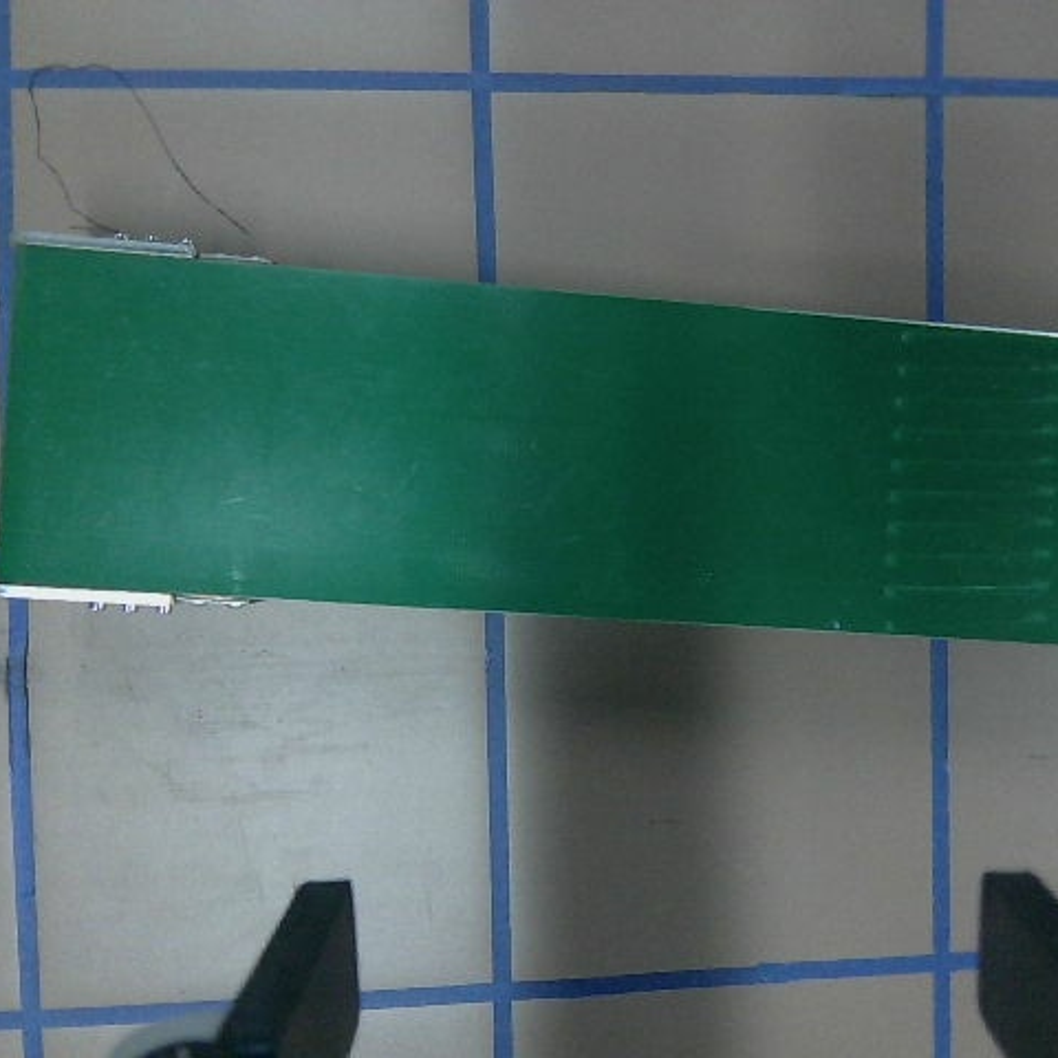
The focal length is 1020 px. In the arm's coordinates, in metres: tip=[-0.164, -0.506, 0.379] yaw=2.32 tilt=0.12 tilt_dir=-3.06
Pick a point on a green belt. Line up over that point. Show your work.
Green belt: at (252, 430)
Where the gripper would land: (548, 634)
Offset right in the picture ~ -0.136 m
Offset up in the picture ~ 0.102 m
Picture right, in the arm's axes = (cos(yaw), sin(yaw)) = (cos(2.32), sin(2.32)) = (-0.681, 0.732)
Picture up, in the arm's axes = (-sin(yaw), cos(yaw)) = (-0.732, -0.681)
Move = offset right * picture right + offset up * picture up = -0.136 * (-0.681, 0.732) + 0.102 * (-0.732, -0.681) = (0.018, -0.169) m
Target = tip + move = (-0.164, -0.506) + (0.018, -0.169) = (-0.146, -0.675) m
Length of the move = sqrt(0.018**2 + (-0.169)**2) = 0.170 m
Lined up before moving (within 0.02 m)? 0.170 >= 0.02, so no
